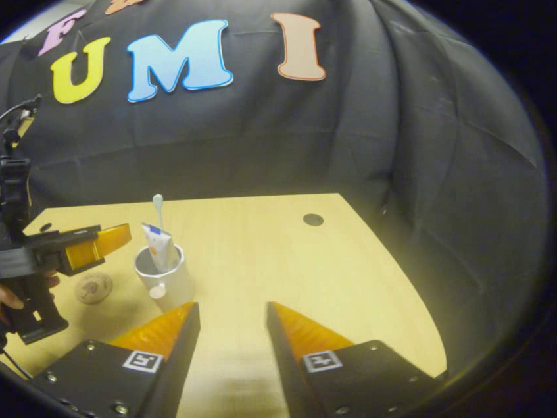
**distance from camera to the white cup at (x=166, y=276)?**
224 mm.

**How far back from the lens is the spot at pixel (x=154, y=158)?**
Approximately 543 mm.

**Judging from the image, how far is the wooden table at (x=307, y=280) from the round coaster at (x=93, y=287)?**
396 mm or so.

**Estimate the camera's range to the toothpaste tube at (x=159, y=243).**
206 mm from the camera.

